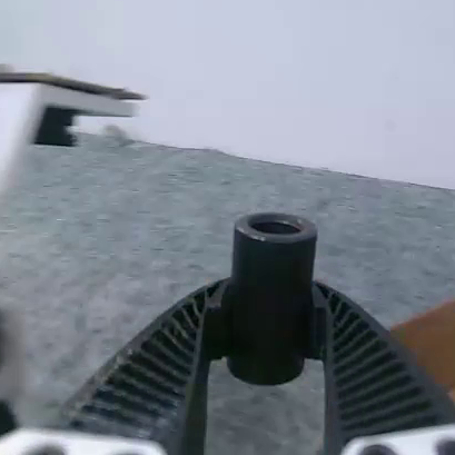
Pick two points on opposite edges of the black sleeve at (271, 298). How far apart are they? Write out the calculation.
Real size ≈ 2.2 cm
Endpoints: (225, 290), (313, 306)
Apparent size = sqrt((313 - 225)^2 + (306 - 290)^2) = 89 px
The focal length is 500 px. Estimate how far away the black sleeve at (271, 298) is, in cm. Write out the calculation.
Depth = focal length * real size / apparent size = 500 * 2.2 / 89 = 12.4 cm
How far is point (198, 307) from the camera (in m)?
0.12
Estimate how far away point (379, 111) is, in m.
0.51
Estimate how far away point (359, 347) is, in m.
0.10
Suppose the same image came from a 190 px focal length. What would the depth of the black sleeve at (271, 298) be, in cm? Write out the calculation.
Depth = focal length * real size / apparent size = 190 * 2.2 / 89 = 4.7 cm
